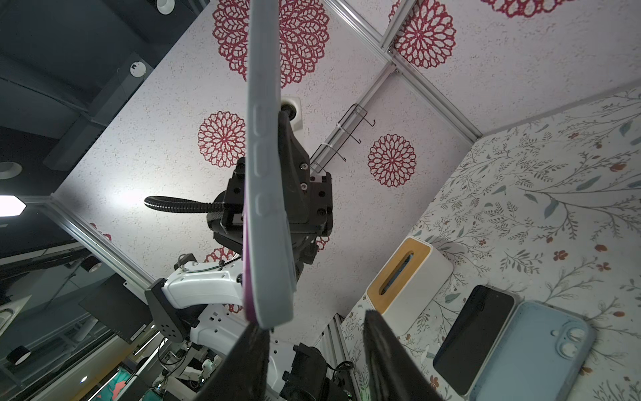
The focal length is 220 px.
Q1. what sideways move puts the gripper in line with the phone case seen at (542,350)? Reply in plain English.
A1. The lateral offset of the phone case seen at (542,350) from the gripper fingertips is 26.4cm to the right.

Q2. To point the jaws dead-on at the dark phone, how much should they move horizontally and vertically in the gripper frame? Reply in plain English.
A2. To aim the arm at the dark phone, jog it 23.6cm to the right and 23.3cm down.

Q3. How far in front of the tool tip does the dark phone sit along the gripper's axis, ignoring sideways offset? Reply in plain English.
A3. The along-axis distance from the fingertips to the dark phone works out to 15.8cm.

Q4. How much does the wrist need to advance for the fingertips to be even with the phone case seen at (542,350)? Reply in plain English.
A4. Along the gripper's pointing direction, the phone case seen at (542,350) lies ahead of the fingertips by 10.1cm.

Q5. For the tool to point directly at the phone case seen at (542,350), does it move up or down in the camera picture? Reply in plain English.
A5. In the wrist camera image, pointing straight at the phone case seen at (542,350) requires the gripper to move down.

